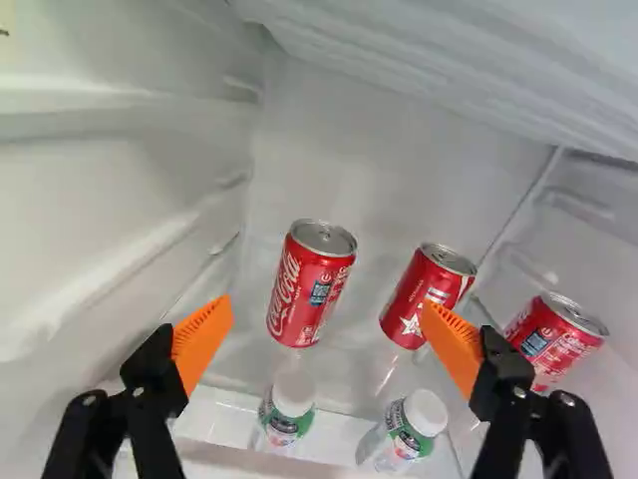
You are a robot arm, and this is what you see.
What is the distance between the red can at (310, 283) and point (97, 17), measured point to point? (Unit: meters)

Close to 0.164 m.

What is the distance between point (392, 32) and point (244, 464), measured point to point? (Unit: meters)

Close to 0.249 m.

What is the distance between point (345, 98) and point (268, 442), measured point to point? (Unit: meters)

Close to 0.362 m.

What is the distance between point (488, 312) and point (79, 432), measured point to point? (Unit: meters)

Close to 0.425 m.

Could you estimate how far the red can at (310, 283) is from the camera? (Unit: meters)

Maybe 0.175 m.

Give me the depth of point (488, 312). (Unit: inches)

13.8 in, roughly.

